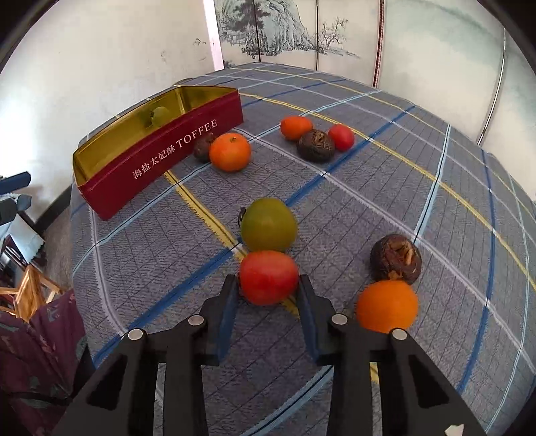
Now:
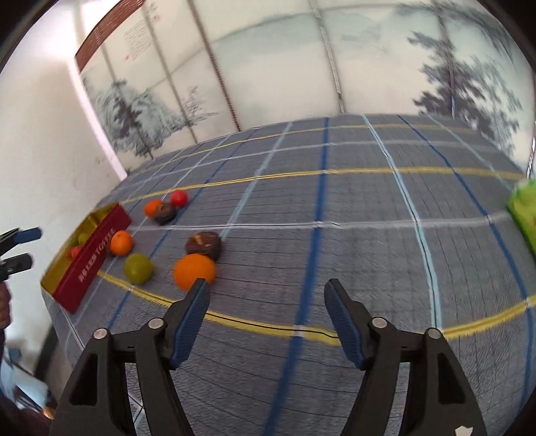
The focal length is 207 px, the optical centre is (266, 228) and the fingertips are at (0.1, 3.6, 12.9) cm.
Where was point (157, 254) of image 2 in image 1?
[296, 207]
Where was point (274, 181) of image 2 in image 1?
[455, 204]
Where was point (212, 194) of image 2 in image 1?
[383, 162]
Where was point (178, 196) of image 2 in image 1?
[345, 135]
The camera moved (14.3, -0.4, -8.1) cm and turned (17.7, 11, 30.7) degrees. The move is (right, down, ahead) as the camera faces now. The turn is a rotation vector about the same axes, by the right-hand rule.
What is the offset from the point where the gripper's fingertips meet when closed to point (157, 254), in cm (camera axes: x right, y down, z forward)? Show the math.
Same point in image 1: (296, 207)
Lens distortion: too large to triangulate
Depth by eye ≈ 24.7 cm
Right of the camera ≈ -14.6 cm
Down from the camera ≈ 3.6 cm
Offset = (right, down, depth) − fingertips = (-14.6, 3.6, 24.7) − (0.1, 3.6, 12.9) = (-14.7, 0.0, 11.8) cm
Would the fingertips close on that exact spot? no
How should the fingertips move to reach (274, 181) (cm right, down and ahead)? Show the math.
Same point in image 1: (455, 204)
Lens distortion: too large to triangulate
Depth by eye ≈ 29.5 cm
Right of the camera = (x − centre x) × depth ÷ focal length = (274 − 266) × 29.5 ÷ 207 = 1.1 cm
Down from the camera = (y − centre y) × depth ÷ focal length = (181 − 228) × 29.5 ÷ 207 = -6.7 cm
Offset = (right, down, depth) − fingertips = (1.1, -6.7, 29.5) − (0.1, 3.6, 12.9) = (1.0, -10.3, 16.6) cm
Would the fingertips close on that exact spot? no
